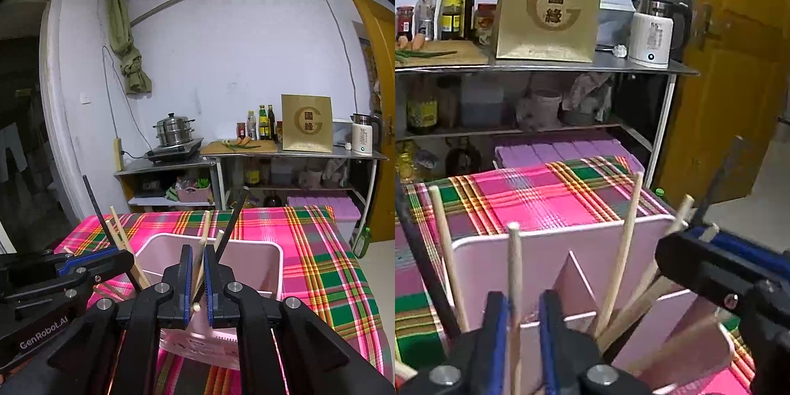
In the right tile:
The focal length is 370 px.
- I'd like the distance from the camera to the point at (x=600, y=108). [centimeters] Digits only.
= 153
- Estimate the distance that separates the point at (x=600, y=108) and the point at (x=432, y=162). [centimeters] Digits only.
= 72
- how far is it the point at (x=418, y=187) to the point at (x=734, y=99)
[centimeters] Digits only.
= 152
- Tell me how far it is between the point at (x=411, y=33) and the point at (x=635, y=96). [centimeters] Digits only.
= 94
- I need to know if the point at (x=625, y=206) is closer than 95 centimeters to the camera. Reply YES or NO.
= YES.
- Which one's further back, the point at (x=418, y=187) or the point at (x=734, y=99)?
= point at (x=734, y=99)
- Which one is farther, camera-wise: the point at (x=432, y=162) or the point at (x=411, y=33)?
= point at (x=432, y=162)
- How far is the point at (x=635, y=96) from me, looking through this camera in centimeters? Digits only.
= 155
